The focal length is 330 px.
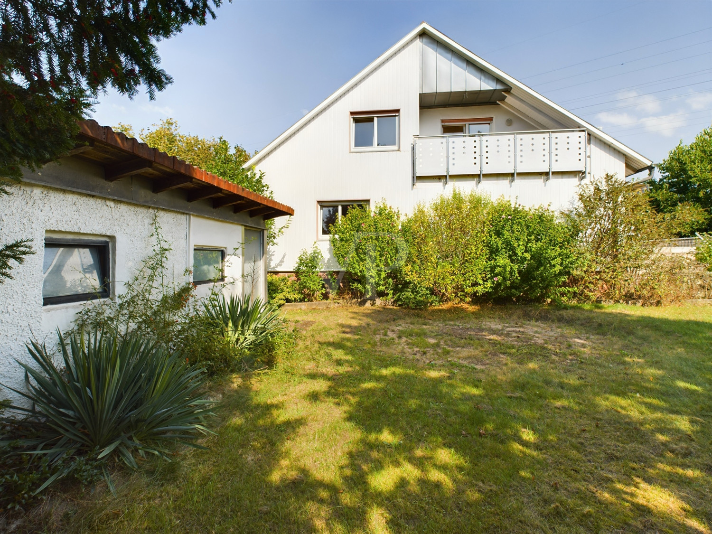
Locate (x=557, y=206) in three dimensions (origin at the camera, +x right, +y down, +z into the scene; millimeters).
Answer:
(7000, -2089, 11281)

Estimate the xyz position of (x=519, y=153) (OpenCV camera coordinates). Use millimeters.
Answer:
(5743, -3972, 11398)

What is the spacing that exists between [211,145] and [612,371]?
28.0m

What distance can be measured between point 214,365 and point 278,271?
7.81 meters

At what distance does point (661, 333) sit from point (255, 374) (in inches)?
320

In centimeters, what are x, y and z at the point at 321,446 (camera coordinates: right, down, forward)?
(-33, 169, 307)

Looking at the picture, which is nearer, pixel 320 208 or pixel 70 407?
pixel 70 407

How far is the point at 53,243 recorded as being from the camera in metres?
3.27

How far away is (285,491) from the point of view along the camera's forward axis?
249cm

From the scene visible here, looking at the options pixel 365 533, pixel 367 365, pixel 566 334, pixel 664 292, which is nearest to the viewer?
pixel 365 533

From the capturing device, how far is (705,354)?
5.52 meters

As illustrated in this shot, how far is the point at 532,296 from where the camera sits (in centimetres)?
970

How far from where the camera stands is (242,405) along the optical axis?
3865mm

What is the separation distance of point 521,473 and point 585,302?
9.72m

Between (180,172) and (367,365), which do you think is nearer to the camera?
(180,172)

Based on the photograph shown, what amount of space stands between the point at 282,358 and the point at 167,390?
102 inches

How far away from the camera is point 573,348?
19.9ft

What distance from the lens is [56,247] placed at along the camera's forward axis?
131 inches

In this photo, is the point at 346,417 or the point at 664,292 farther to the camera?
the point at 664,292

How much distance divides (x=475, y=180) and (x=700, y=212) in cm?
746

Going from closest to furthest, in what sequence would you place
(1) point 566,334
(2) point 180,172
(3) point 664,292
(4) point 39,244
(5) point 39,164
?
1. (5) point 39,164
2. (4) point 39,244
3. (2) point 180,172
4. (1) point 566,334
5. (3) point 664,292

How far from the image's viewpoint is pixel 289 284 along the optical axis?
36.0 feet

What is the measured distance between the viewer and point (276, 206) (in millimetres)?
7516
